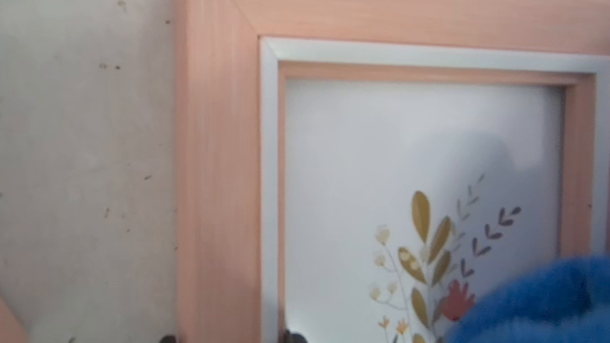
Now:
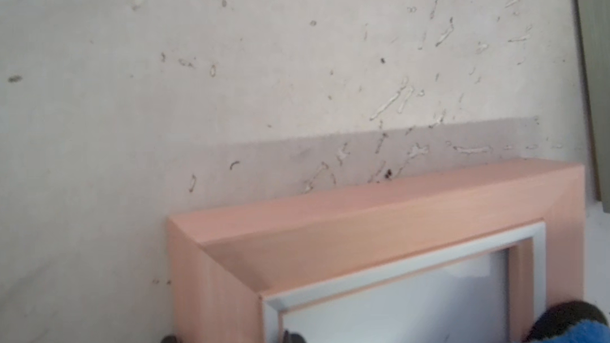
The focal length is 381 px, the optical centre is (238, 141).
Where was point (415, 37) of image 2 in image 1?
out of view
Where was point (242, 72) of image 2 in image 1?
out of view
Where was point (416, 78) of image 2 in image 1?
out of view
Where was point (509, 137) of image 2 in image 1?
out of view
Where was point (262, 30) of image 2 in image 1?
out of view
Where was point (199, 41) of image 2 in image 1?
out of view
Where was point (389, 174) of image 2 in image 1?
out of view
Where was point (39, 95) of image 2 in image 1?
out of view
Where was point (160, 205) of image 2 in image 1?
out of view
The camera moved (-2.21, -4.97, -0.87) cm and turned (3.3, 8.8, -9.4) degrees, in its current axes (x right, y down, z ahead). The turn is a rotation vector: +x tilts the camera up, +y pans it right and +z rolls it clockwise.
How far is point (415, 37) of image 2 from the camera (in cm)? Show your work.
Same point in image 1: out of view, so can't triangulate
Depth by eye ≈ 12.2 cm
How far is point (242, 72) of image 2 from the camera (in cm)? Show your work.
Same point in image 1: out of view, so can't triangulate
Depth by eye ≈ 10.0 cm
